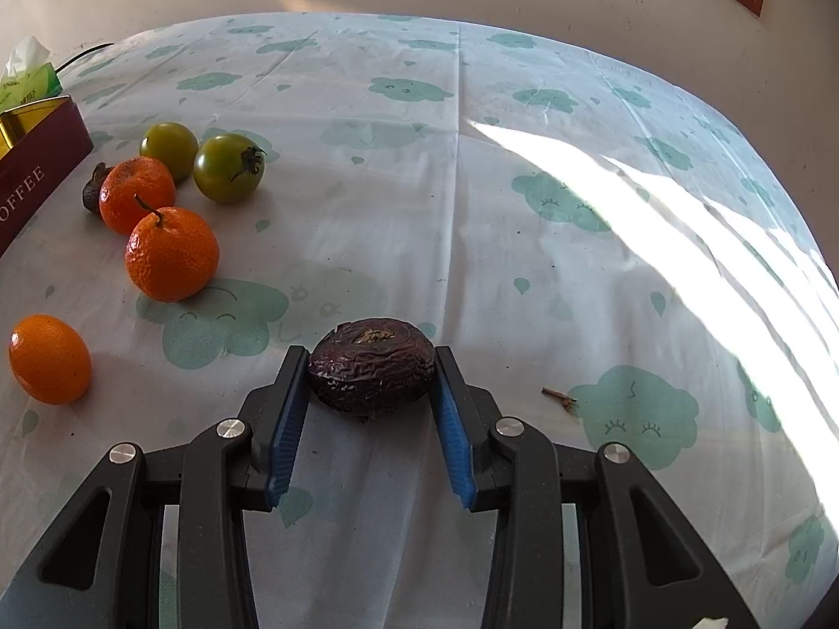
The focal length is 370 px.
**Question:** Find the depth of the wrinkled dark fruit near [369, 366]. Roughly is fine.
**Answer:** around 4 inches

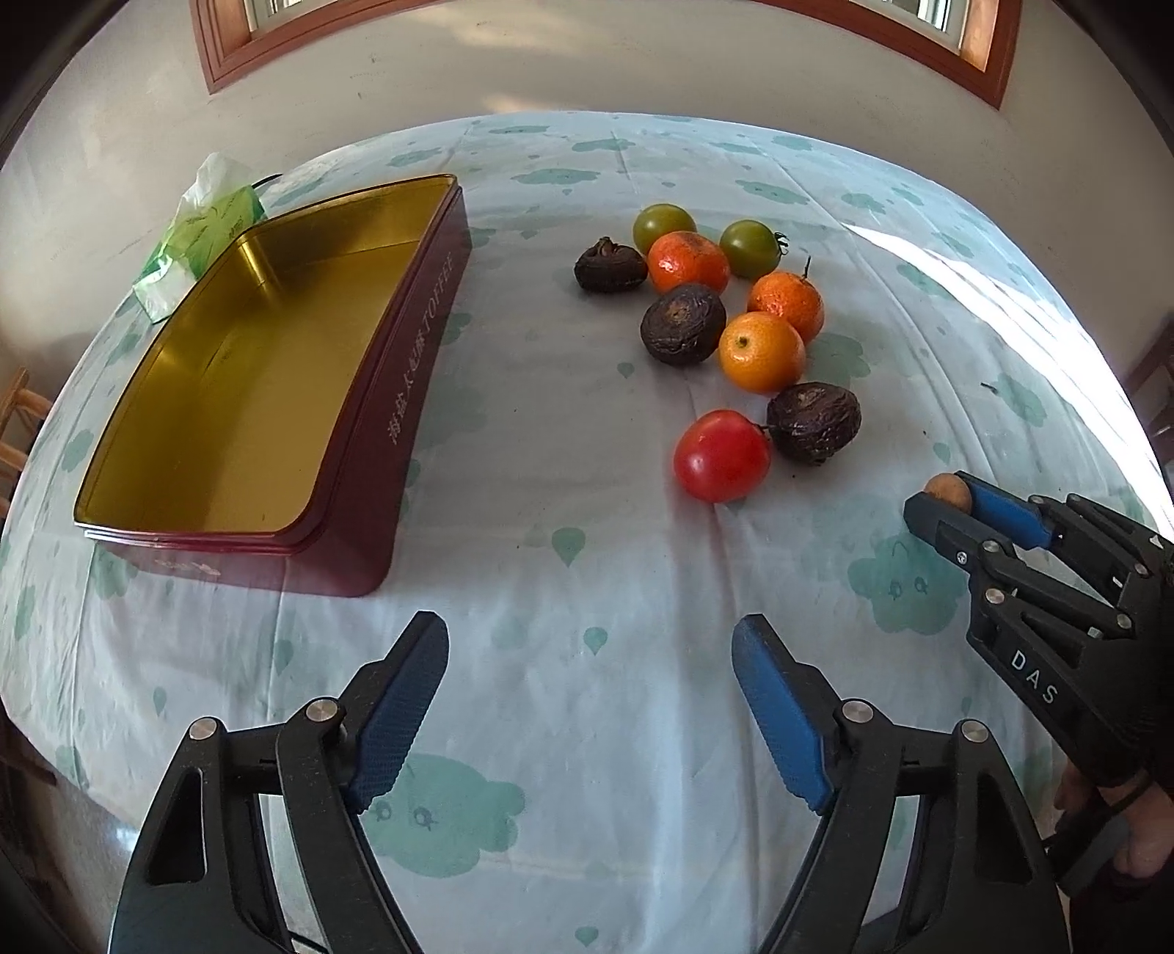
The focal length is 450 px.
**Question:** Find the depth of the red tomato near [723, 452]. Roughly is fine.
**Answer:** around 6 inches

